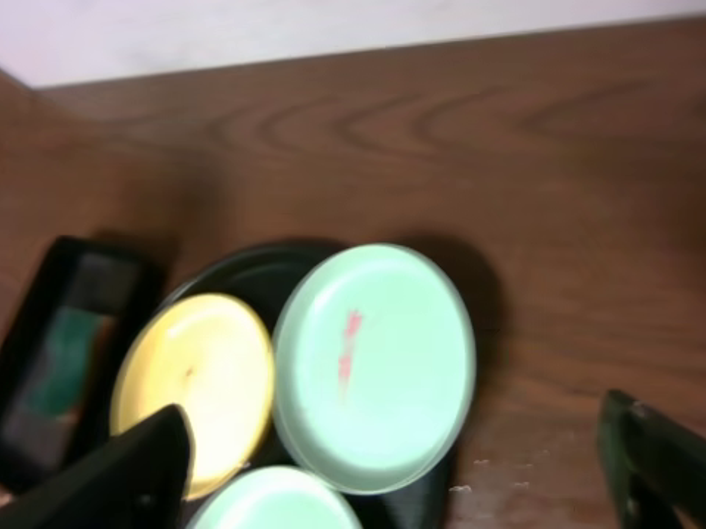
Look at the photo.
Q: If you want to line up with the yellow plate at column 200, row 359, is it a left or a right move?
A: Left, that's it.
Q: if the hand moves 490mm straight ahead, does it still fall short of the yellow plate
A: no
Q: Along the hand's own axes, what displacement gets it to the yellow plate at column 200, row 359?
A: The gripper should go 181mm to the left, 211mm down and 316mm forward.
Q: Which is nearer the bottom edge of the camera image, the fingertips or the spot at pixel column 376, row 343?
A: The fingertips are nearer the bottom of the camera image than the spot at pixel column 376, row 343.
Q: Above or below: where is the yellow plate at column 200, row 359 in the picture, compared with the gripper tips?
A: The yellow plate at column 200, row 359 appears above the gripper tips in the picture.
